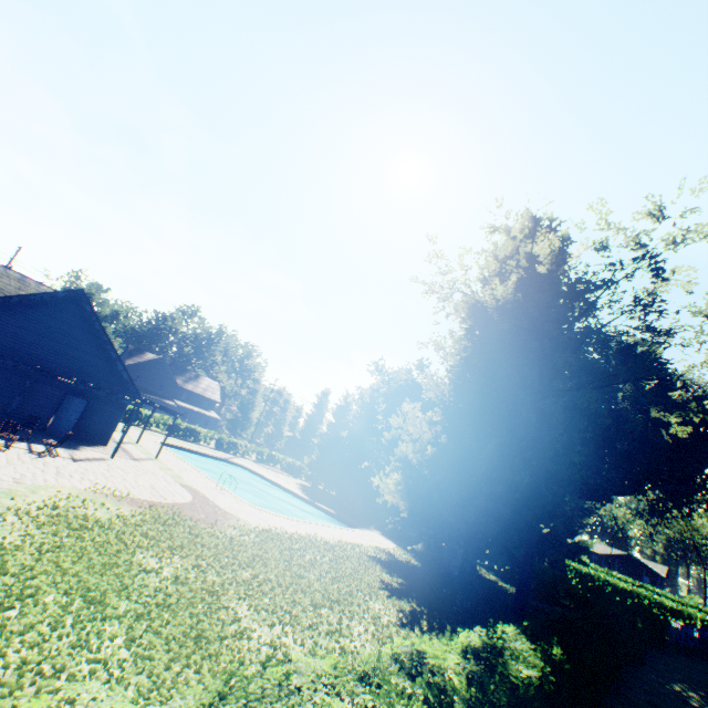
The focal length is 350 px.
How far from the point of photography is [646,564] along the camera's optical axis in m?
78.5

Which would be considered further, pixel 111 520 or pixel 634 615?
pixel 634 615

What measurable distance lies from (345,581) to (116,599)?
8.07m

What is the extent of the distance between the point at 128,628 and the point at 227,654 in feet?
5.85

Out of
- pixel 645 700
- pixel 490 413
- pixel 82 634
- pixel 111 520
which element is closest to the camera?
pixel 82 634

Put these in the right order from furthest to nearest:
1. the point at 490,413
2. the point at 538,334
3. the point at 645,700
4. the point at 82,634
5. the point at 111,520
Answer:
the point at 490,413 > the point at 538,334 > the point at 645,700 > the point at 111,520 > the point at 82,634

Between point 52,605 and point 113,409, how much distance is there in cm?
1811

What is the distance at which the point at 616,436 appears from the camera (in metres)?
34.6

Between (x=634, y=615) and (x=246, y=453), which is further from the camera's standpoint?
(x=246, y=453)

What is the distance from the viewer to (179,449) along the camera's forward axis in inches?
1369

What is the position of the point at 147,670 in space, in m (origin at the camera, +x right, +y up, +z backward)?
(-3.16, -4.86, -5.43)

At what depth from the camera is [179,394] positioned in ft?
251

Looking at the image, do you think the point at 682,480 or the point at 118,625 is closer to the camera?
the point at 118,625

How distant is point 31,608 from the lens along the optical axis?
589cm

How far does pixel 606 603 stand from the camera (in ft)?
77.7

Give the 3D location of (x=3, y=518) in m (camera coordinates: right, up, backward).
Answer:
(-8.25, -3.87, -8.34)

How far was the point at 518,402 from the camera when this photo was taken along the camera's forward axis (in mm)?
19188

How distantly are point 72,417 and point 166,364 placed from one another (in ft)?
195

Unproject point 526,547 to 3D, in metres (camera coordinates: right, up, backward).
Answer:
(8.53, -9.57, -17.55)

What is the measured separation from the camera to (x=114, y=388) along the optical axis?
70.6 feet

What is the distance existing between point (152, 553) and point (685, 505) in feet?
155

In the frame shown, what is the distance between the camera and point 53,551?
784cm

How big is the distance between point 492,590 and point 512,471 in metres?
6.84
